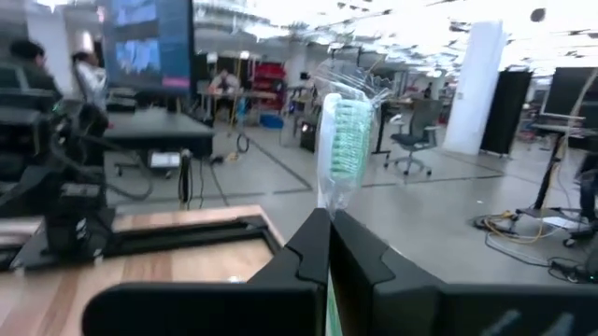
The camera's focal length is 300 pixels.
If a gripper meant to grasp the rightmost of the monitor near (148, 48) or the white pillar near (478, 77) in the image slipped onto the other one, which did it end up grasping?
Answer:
the monitor
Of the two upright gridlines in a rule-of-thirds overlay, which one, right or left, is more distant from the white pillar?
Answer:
left
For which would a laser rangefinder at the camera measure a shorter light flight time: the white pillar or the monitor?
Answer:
the monitor
